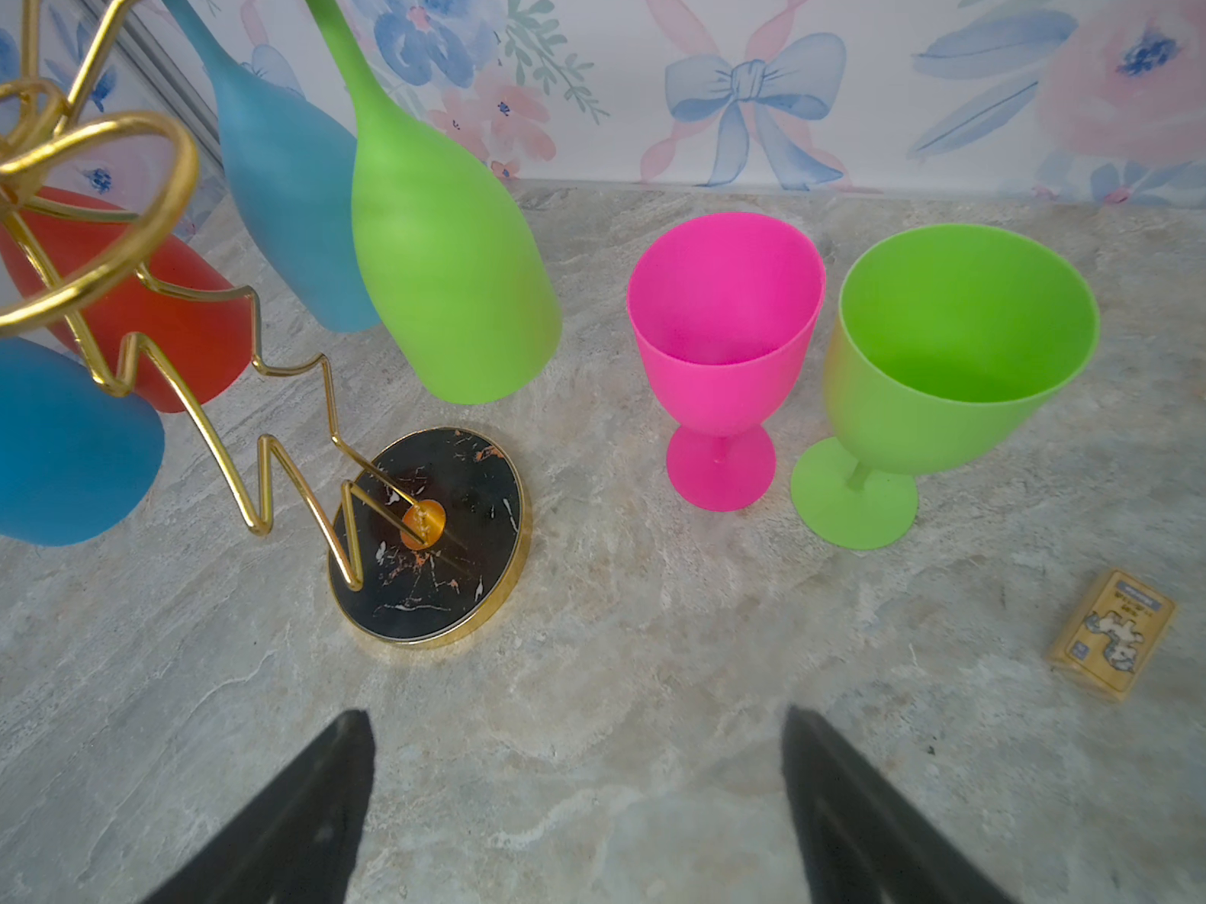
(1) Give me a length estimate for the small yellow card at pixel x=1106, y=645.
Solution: Approximately 0.060 metres.
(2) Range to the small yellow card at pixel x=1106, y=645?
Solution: Looks like 0.260 metres.
